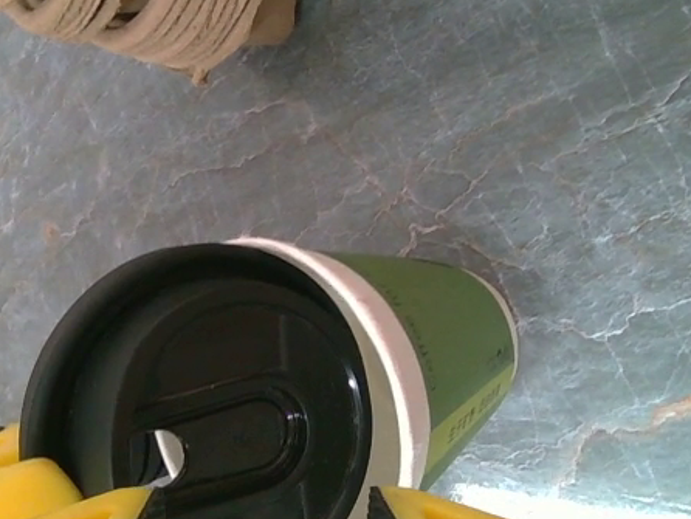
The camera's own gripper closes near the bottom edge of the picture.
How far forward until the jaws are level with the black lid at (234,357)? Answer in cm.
4.7

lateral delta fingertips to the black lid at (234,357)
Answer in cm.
left: 0.7

